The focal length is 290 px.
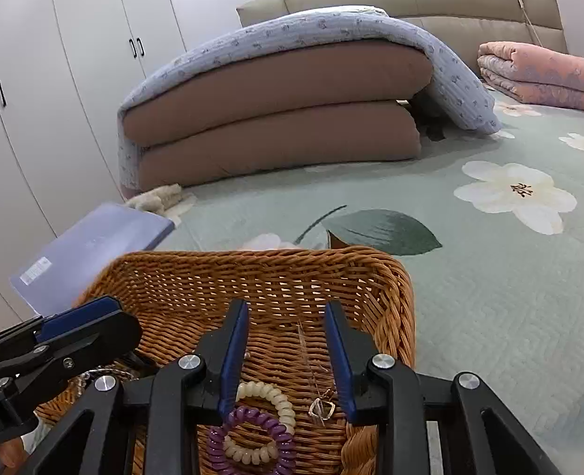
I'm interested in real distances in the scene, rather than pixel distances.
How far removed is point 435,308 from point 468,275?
0.173 feet

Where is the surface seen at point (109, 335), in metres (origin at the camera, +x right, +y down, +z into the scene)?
(-0.081, 0.044, 0.104)

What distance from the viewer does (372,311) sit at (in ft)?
0.585

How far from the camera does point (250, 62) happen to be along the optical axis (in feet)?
1.439

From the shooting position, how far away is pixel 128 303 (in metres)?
0.267

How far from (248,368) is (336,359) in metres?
0.127

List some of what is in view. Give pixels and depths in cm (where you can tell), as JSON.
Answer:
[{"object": "small pendant", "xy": [320, 407], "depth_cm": 15.7}, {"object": "cream spiral hair tie", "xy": [265, 393]}, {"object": "purple spiral hair tie", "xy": [251, 452]}, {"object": "pink quilt", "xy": [551, 72]}, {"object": "wicker basket", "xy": [270, 262], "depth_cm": 21.1}, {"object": "lavender flat box", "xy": [97, 245], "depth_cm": 37.6}]

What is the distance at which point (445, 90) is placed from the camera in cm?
41.5

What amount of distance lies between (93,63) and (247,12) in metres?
0.866

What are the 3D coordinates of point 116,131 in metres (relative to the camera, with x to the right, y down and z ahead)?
(-0.870, -0.524, 1.167)

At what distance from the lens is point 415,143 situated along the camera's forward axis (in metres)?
0.435

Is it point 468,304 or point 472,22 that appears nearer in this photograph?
point 468,304

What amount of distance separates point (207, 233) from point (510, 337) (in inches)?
15.12

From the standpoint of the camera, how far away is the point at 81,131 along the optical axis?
0.973m

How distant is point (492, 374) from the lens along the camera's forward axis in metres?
0.147

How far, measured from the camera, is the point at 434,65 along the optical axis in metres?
0.380

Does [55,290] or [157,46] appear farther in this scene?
[157,46]

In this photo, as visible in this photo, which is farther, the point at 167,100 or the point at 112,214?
the point at 167,100
